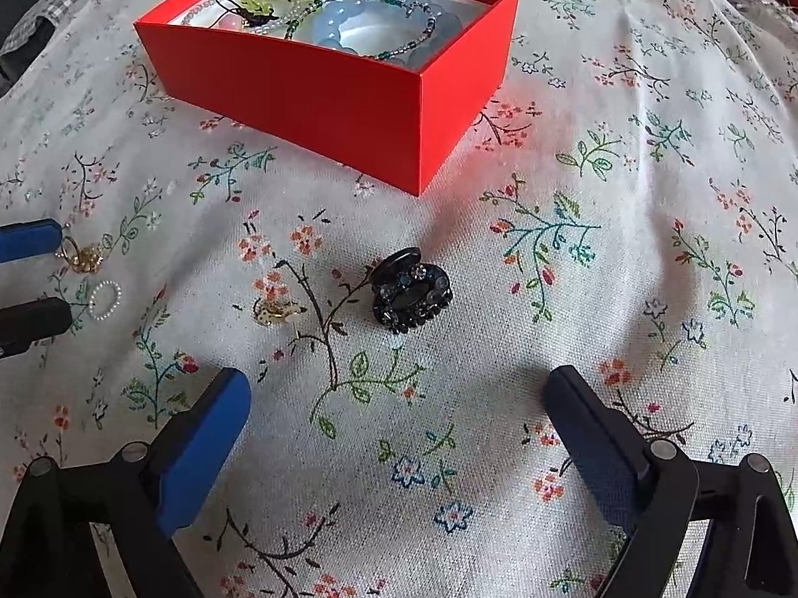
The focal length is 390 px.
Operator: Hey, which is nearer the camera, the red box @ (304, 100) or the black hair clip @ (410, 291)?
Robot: black hair clip
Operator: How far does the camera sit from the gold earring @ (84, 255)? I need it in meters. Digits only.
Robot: 0.140
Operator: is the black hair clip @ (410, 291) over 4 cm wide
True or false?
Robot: false
